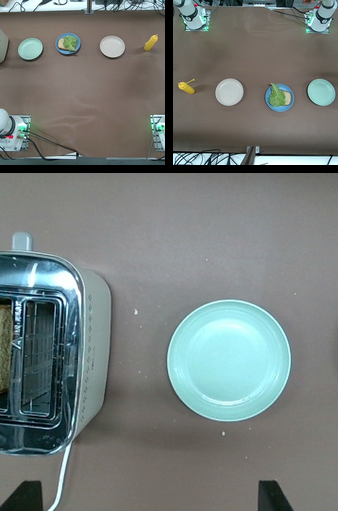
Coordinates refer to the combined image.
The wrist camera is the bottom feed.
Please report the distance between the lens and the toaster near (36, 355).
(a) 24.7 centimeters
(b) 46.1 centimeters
b
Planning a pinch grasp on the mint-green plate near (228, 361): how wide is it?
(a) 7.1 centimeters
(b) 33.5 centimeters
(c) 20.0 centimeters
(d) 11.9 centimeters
c
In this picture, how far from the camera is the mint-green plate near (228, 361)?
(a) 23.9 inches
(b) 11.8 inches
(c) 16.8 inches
a
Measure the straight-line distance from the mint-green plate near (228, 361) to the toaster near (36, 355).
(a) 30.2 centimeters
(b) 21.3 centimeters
a
